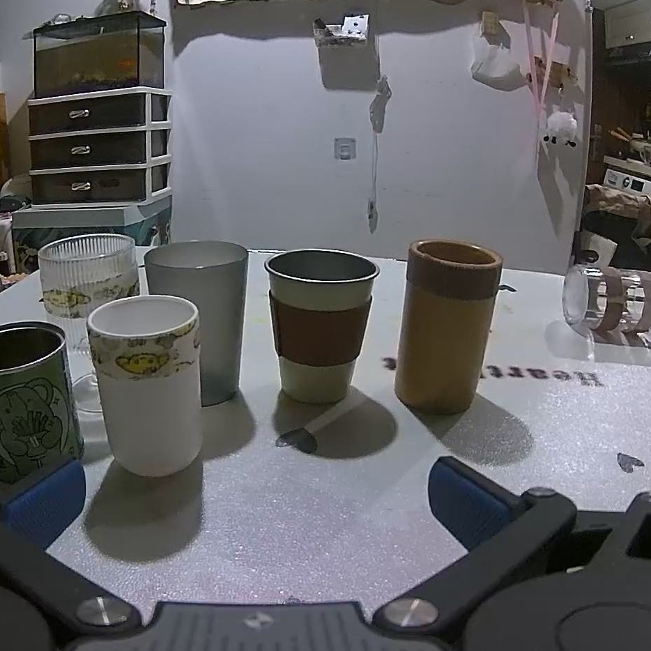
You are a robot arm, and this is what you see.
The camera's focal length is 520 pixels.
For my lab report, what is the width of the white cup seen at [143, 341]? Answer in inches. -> 2.3 in
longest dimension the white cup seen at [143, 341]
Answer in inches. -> 4.4 in
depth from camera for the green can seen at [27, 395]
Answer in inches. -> 11.2 in
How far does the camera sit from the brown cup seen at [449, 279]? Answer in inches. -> 13.4 in
